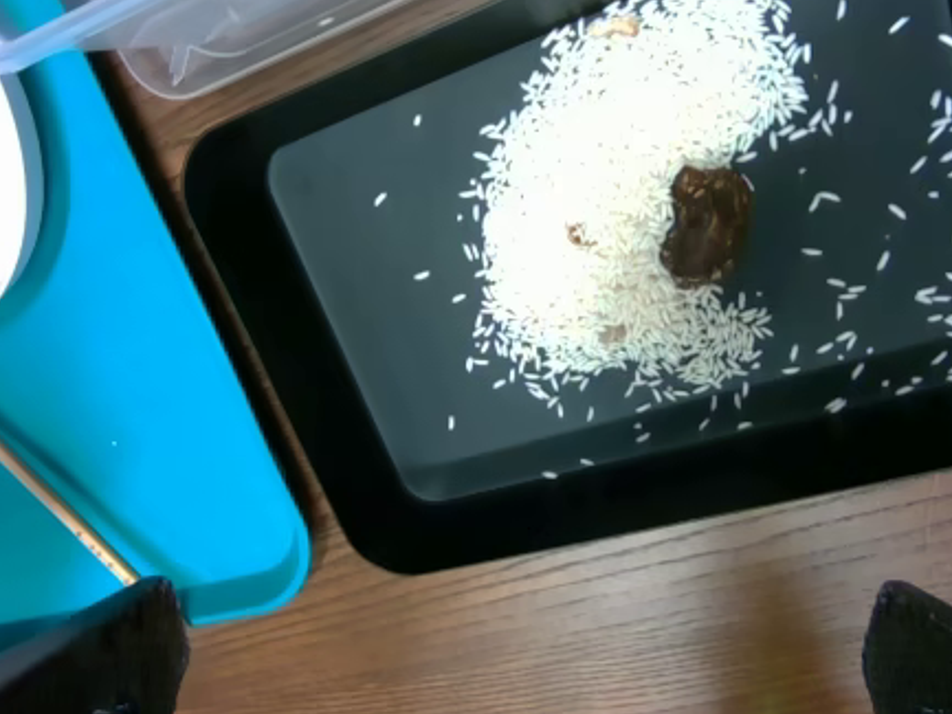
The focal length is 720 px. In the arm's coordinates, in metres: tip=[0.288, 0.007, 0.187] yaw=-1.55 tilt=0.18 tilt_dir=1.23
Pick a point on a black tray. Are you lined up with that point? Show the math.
Black tray: at (436, 506)
Spot straight below the gripper: (609, 273)
Error right in the picture ≈ -0.073 m
Error up in the picture ≈ -0.112 m
Picture right, in the arm's axes = (cos(yaw), sin(yaw)) = (cos(-1.55), sin(-1.55)) = (0.021, -1.000)
Picture up, in the arm's axes = (-sin(yaw), cos(yaw)) = (1.000, 0.021)
Move = error right × picture right + error up × picture up = -0.073 × (0.021, -1.000) + (-0.112) × (1.000, 0.021) = (-0.114, 0.071) m
New position = tip + move = (0.288, 0.007) + (-0.114, 0.071) = (0.174, 0.078) m
Distance to move = √((-0.114)² + 0.071²) = 0.134 m
Lined up (within 0.02 m)? 0.134 ≥ 0.02, so no
